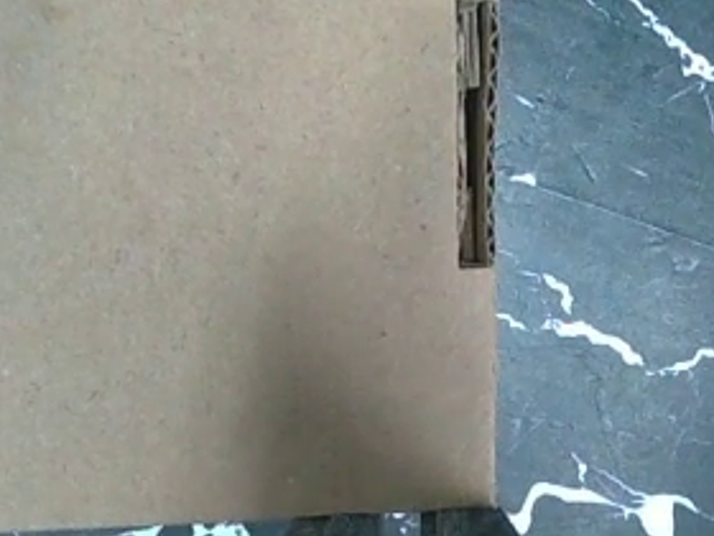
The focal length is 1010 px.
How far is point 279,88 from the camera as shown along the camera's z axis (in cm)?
12.2

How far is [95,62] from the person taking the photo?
0.123m

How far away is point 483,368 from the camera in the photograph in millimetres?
120

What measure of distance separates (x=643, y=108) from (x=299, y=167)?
0.073 meters

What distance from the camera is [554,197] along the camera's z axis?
0.169 m

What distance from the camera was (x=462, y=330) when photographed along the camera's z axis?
121 mm

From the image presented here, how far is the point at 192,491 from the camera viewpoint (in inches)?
4.93

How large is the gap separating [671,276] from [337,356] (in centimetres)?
7.6

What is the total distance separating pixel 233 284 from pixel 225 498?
0.027 metres

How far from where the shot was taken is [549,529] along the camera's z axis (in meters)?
0.175

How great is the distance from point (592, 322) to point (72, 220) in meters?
0.090

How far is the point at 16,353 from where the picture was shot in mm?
125

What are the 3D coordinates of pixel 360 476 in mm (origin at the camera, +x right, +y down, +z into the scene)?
(1, 26, 122)

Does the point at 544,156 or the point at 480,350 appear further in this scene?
the point at 544,156

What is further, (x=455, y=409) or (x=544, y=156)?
(x=544, y=156)

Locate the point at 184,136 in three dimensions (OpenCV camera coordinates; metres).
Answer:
(-0.020, -0.015, 0.123)

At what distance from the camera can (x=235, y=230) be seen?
0.123 meters

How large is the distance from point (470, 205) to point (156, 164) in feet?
0.123

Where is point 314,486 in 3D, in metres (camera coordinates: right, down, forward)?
(-0.005, 0.027, 0.124)

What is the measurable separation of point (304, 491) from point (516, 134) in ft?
0.242

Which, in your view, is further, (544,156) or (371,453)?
(544,156)
